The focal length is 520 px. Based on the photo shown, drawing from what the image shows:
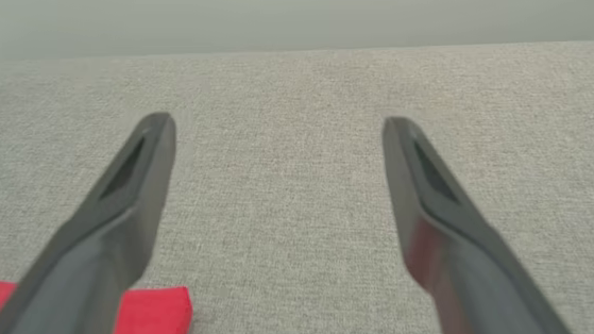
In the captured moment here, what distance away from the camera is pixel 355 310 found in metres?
0.25

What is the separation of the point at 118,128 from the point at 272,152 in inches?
4.89

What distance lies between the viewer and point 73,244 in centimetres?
7.6

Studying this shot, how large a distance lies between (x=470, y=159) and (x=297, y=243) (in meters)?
0.12

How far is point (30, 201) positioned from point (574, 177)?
0.33m

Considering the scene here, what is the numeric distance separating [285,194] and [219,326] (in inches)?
3.46

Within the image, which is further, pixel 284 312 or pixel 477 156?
pixel 477 156

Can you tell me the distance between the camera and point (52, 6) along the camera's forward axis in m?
0.74

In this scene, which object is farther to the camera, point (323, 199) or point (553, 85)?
point (553, 85)

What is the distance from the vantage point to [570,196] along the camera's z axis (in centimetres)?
29.8

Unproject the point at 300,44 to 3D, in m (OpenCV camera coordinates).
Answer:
(0.005, -0.167, 0.699)

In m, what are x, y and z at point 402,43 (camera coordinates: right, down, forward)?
(0.137, -0.160, 0.671)

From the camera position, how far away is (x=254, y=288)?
0.871ft

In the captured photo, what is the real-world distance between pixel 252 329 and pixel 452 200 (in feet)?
0.59

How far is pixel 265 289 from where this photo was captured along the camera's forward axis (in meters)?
0.26

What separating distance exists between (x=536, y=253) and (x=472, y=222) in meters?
0.21

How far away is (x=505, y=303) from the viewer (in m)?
0.07

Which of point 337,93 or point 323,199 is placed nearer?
point 323,199

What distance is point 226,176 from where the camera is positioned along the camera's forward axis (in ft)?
1.08

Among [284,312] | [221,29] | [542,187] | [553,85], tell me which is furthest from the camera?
[221,29]

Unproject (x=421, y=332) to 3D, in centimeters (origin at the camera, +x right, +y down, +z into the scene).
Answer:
(5.3, 7.0, 24.4)

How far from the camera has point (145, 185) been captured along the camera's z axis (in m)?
0.09

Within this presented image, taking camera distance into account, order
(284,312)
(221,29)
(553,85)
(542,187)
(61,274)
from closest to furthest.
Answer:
(61,274) → (284,312) → (542,187) → (553,85) → (221,29)
